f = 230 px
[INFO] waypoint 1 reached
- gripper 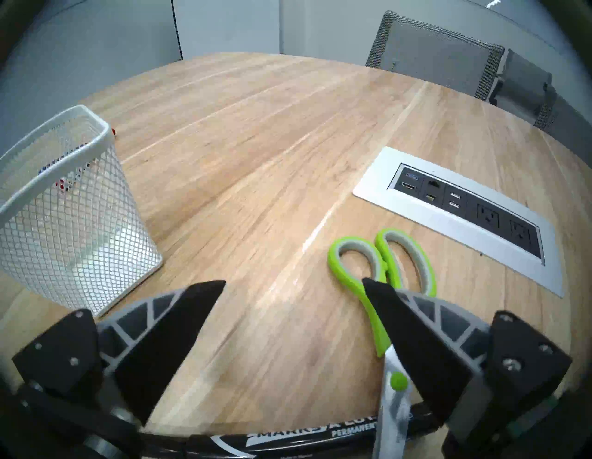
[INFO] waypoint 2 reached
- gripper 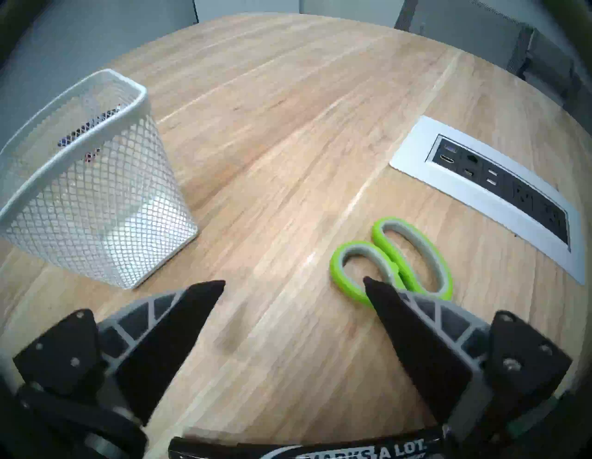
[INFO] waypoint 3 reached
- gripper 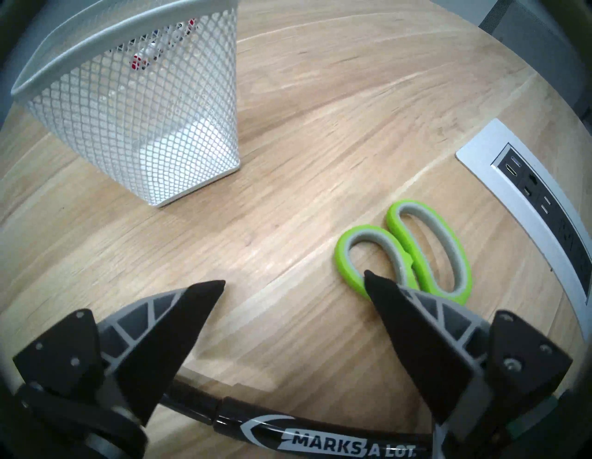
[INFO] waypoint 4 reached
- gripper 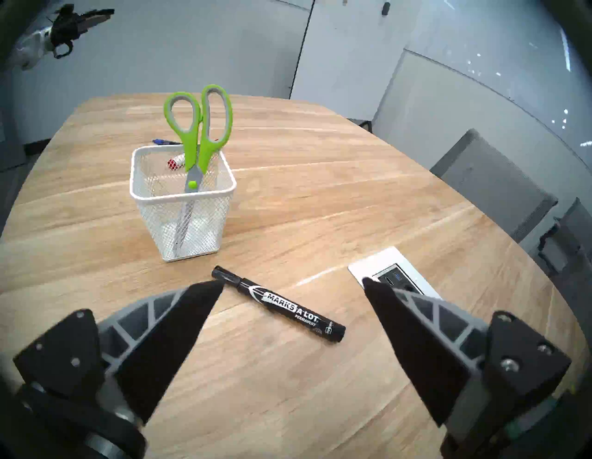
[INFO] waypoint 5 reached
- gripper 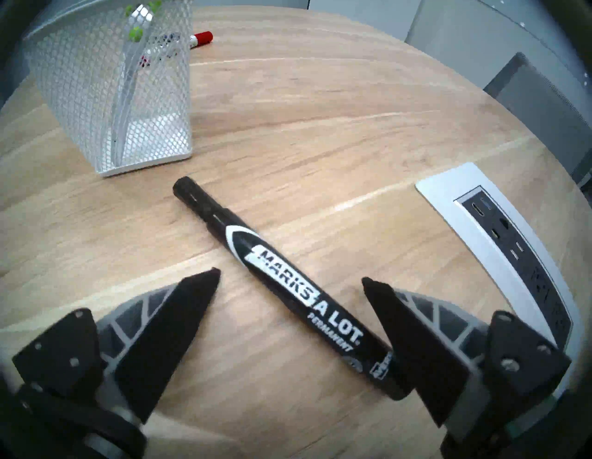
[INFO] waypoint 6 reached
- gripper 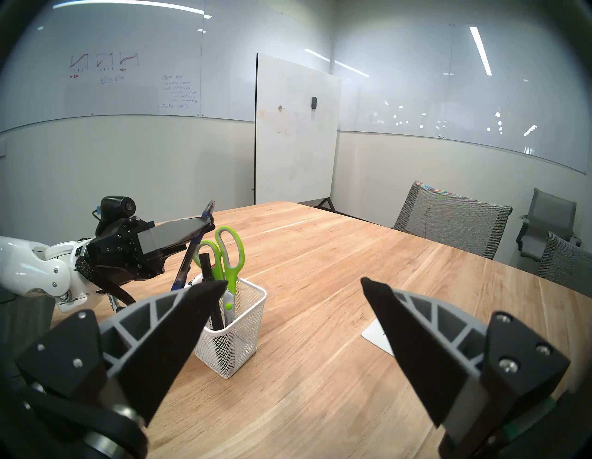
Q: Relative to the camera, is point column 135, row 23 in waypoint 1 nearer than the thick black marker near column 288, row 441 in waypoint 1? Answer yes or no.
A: No.
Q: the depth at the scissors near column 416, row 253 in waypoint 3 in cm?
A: The camera sees the scissors near column 416, row 253 in waypoint 3 at a depth of 13.2 cm.
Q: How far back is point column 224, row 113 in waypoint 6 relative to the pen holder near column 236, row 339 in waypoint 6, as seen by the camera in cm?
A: Along the viewing axis, point column 224, row 113 in waypoint 6 lies beyond the pen holder near column 236, row 339 in waypoint 6 by 179.7 cm.
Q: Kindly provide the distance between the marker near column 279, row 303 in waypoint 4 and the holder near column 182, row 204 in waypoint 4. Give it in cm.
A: The marker near column 279, row 303 in waypoint 4 and the holder near column 182, row 204 in waypoint 4 sit about 14.3 cm from each other.
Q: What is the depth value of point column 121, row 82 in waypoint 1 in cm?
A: From the lens, point column 121, row 82 in waypoint 1 is about 56.3 cm away.
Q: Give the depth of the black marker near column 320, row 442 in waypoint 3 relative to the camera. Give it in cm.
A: The estimated depth of the black marker near column 320, row 442 in waypoint 3 from the camera is 7.7 cm.
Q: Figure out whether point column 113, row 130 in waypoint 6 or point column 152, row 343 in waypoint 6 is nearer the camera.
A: Of point column 152, row 343 in waypoint 6 and point column 113, row 130 in waypoint 6, the lower depth value goes to point column 152, row 343 in waypoint 6.
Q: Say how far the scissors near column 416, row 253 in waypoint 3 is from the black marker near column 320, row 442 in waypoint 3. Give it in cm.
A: The distance separating the scissors near column 416, row 253 in waypoint 3 and the black marker near column 320, row 442 in waypoint 3 is roughly 11.1 cm.
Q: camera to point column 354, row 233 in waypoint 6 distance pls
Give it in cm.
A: Point column 354, row 233 in waypoint 6 appears at a camera distance of 82.7 cm.
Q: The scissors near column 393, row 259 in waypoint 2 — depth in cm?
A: The scissors near column 393, row 259 in waypoint 2 is at a depth of 15.0 cm.
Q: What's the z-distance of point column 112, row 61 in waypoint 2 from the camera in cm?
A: Point column 112, row 61 in waypoint 2 appears at a camera distance of 49.5 cm.
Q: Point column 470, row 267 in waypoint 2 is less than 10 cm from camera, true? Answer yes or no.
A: No.
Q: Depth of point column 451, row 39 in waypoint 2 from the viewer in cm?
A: Point column 451, row 39 in waypoint 2 lies at roughly 148.7 cm from the camera.
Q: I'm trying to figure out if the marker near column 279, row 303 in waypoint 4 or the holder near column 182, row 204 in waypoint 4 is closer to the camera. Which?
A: Of the holder near column 182, row 204 in waypoint 4 and the marker near column 279, row 303 in waypoint 4, the one nearer the lens is the holder.
